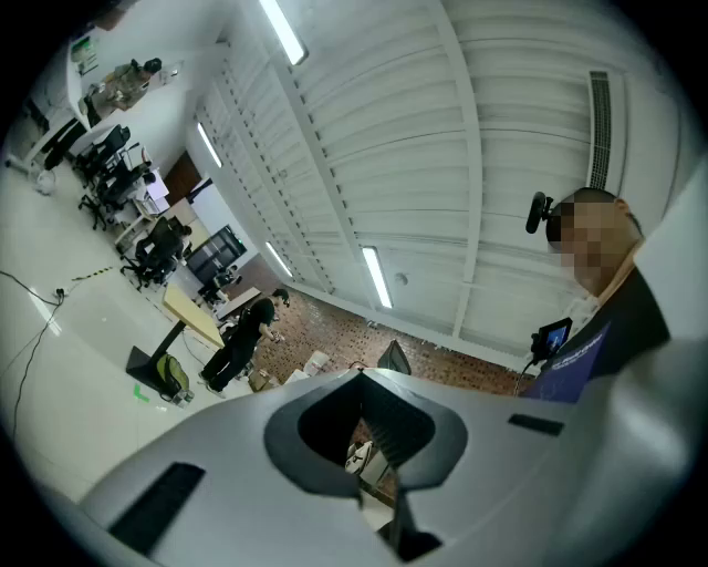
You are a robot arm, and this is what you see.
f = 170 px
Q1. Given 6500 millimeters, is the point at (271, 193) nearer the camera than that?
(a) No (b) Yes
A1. b

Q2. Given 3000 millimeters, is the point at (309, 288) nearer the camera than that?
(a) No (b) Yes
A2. a

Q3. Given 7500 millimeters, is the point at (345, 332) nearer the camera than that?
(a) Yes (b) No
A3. a

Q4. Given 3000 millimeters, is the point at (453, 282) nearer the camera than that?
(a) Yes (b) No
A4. a

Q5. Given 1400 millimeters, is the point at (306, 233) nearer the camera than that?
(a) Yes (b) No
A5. b

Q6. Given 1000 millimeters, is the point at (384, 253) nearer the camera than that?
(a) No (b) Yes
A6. a

